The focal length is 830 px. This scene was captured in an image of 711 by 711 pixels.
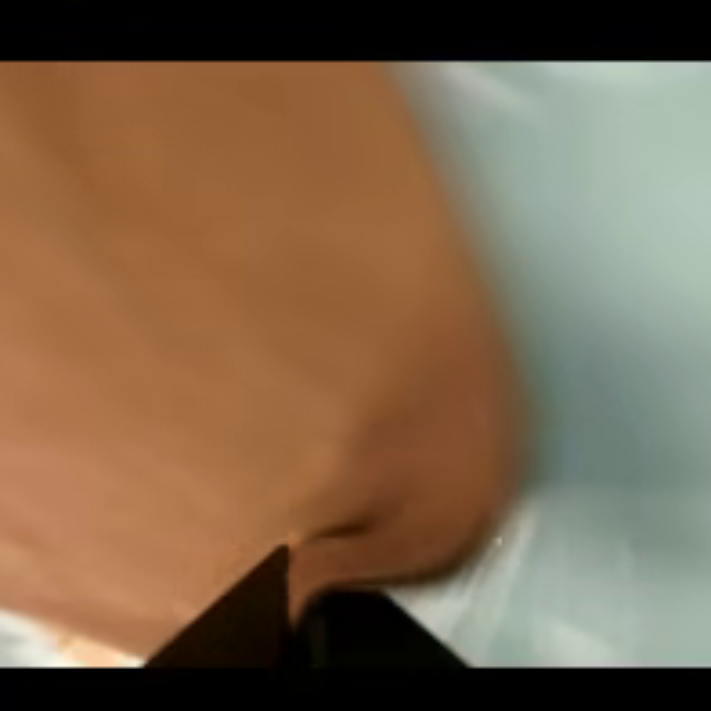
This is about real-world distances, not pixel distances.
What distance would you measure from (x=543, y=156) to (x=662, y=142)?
0.054ft

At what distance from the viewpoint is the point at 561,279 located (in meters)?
0.134

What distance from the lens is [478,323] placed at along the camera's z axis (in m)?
0.148

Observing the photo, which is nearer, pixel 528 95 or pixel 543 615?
pixel 528 95

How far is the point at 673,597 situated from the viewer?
155 millimetres

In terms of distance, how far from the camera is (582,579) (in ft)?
0.538

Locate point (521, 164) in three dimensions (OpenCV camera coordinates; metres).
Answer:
(0.025, -0.028, 0.128)

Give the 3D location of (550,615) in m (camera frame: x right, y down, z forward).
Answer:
(0.041, 0.055, 0.174)

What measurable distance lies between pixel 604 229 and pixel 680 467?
0.140 ft

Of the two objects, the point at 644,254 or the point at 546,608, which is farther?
the point at 546,608

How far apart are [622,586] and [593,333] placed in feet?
0.180

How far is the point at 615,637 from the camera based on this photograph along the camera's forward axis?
0.548 ft

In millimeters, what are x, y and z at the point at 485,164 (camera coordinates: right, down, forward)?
(20, -29, 131)

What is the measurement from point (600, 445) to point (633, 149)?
52 millimetres

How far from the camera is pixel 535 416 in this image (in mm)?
151

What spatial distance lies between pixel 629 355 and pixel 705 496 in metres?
0.028

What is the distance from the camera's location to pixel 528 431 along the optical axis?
0.503ft

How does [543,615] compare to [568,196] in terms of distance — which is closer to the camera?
[568,196]

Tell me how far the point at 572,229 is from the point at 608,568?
6.9 cm

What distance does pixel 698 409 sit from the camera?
0.434 feet

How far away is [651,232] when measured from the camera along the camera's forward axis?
122mm
